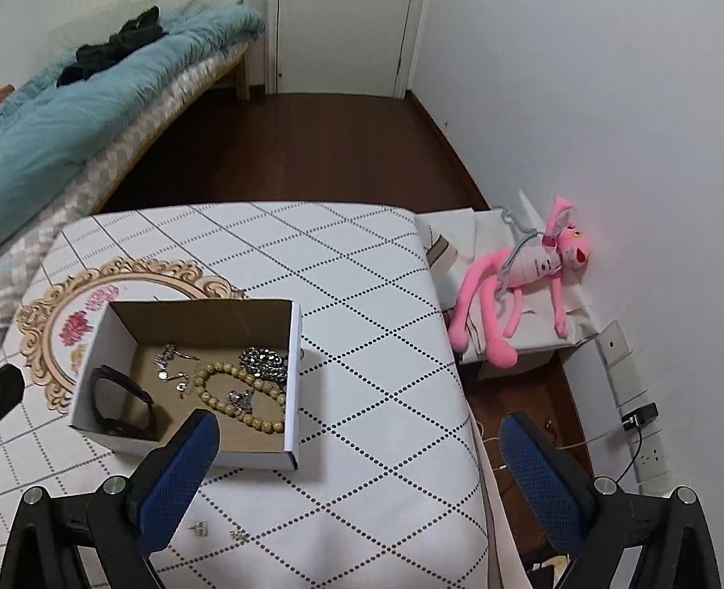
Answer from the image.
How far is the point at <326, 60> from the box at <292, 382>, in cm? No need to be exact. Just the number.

224

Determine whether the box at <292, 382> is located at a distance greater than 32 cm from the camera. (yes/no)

no

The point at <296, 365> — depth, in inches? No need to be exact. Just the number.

9

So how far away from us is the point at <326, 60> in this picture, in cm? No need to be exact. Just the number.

180

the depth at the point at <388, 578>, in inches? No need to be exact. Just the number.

8

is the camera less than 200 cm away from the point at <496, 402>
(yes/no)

yes

